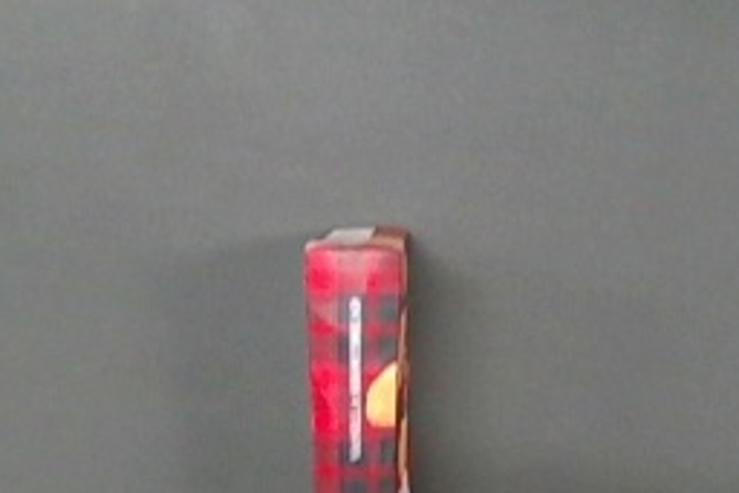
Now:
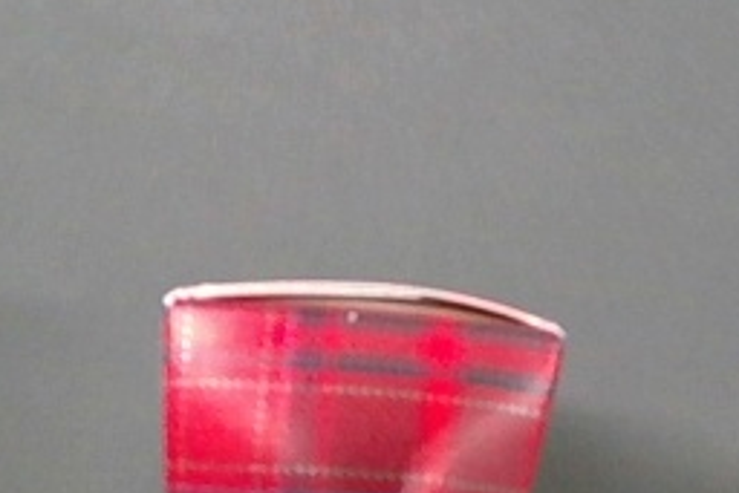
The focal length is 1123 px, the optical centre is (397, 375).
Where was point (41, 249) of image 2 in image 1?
[206, 323]
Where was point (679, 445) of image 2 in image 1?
[613, 411]
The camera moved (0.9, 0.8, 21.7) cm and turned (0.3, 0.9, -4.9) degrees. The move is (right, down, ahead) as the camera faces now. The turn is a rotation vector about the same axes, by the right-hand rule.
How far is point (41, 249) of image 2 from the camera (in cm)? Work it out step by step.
Match in image 1: (206, 323)
Lens distortion: small
With the camera's turn undone = (206, 323) rotated by (-0.3, -0.9, 4.9) degrees = (193, 312)
Parallax in x = 193 - 41 = 152 px
Pixels from centre = 193 - 397 = -204 px
Depth = (focal length · move right - pixels from centre · move ahead) / parallax = (1123 · 0.9 - (-204) · 21.7) / 152 = (1010.7 - (-4426.8)) / 152 = 5437.5 / 152 = 35.8 cm
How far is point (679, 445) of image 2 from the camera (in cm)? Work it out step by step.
Match in image 1: (613, 411)
Lens distortion: small
With the camera's turn undone = (613, 411) rotated by (-0.3, -0.9, 4.9) degrees = (591, 434)
Parallax in x = 591 - 679 = -88 px
Pixels from centre = 591 - 397 = 194 px
Depth = (focal length · move right - pixels from centre · move ahead) / parallax = (1123 · 0.9 - 194 · 21.7) / (-88) = (1010.7 - 4209.8) / (-88) = -3199.1 / (-88) = 36.4 cm
